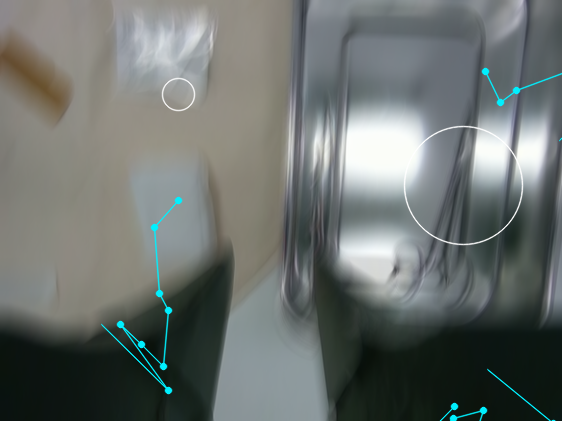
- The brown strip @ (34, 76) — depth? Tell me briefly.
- Looks like 24 centimetres.
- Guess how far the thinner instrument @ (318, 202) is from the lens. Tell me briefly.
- 24 centimetres, roughly.
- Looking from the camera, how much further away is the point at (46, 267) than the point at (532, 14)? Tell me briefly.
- Close to 4 centimetres.
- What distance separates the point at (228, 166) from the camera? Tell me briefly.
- Looks like 24 centimetres.
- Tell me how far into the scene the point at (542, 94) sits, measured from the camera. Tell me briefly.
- About 22 centimetres from the camera.
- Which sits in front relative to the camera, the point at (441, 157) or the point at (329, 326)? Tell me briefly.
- Closer: the point at (329, 326)
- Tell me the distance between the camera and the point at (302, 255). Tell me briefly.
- About 24 centimetres from the camera.
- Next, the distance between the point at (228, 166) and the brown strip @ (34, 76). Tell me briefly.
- About 15 centimetres apart.
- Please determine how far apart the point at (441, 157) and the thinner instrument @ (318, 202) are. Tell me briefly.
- That's roughly 9 centimetres.
